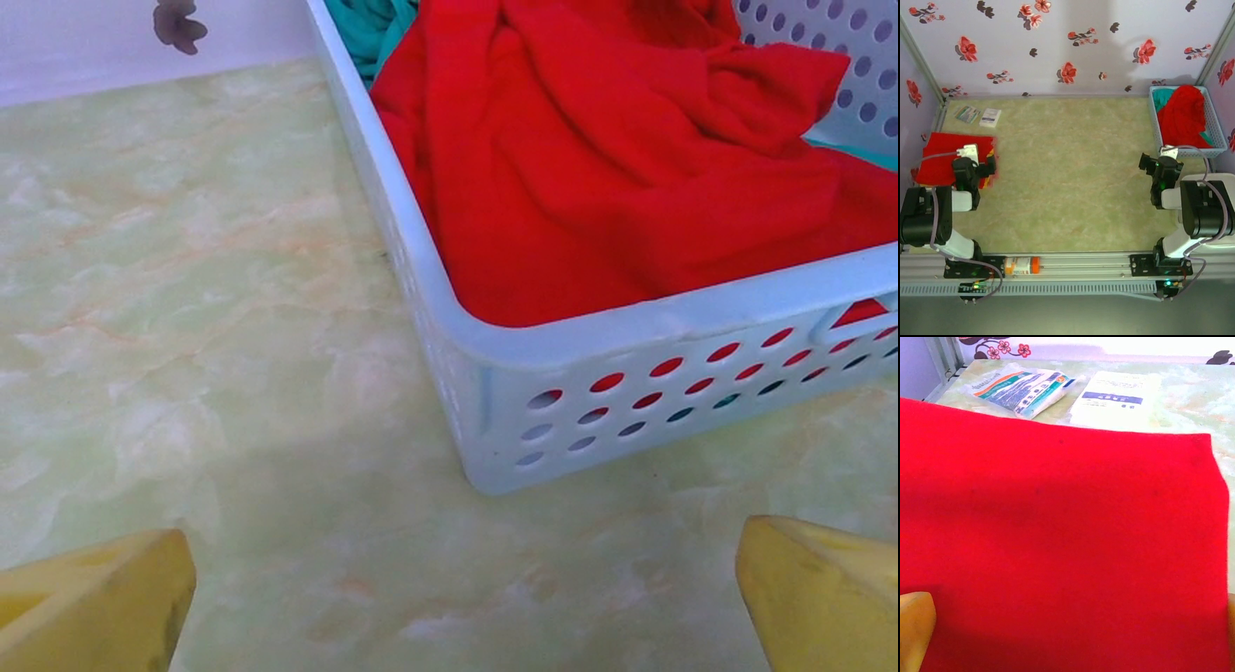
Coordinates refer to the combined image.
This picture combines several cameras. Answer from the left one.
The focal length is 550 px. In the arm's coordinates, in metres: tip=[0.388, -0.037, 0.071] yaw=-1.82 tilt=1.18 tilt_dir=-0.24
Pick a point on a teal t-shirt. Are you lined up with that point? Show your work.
Teal t-shirt: at (371, 28)
Spot straight below the gripper: (469, 643)
Gap right in the image ≈ -0.045 m
Gap up in the image ≈ 0.290 m
Image right, in the arm's axes = (cos(yaw), sin(yaw)) = (cos(-1.82), sin(-1.82)) = (-0.247, -0.969)
Image up, in the arm's axes = (-sin(yaw), cos(yaw)) = (0.969, -0.247)
Move = gap right × image right + gap up × image up = -0.045 × (-0.247, -0.969) + 0.290 × (0.969, -0.247) = (0.292, -0.028) m
Target = tip + move = (0.388, -0.037) + (0.292, -0.028) = (0.680, -0.065) m
Length of the move = √(0.292² + (-0.028)²) = 0.293 m
Lined up (within 0.02 m)? 0.293 ≥ 0.02, so no
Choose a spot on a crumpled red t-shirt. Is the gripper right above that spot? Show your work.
Crumpled red t-shirt: at (618, 168)
Spot straight below the gripper: (469, 643)
Gap right in the image ≈ 0.062 m
Gap up in the image ≈ 0.153 m
Image right, in the arm's axes = (cos(yaw), sin(yaw)) = (cos(-1.82), sin(-1.82)) = (-0.247, -0.969)
Image up, in the arm's axes = (-sin(yaw), cos(yaw)) = (0.969, -0.247)
Move = gap right × image right + gap up × image up = 0.062 × (-0.247, -0.969) + 0.153 × (0.969, -0.247) = (0.133, -0.098) m
Target = tip + move = (0.388, -0.037) + (0.133, -0.098) = (0.521, -0.135) m
Length of the move = √(0.133² + (-0.098)²) = 0.165 m
Lined up (within 0.02 m)? 0.165 ≥ 0.02, so no
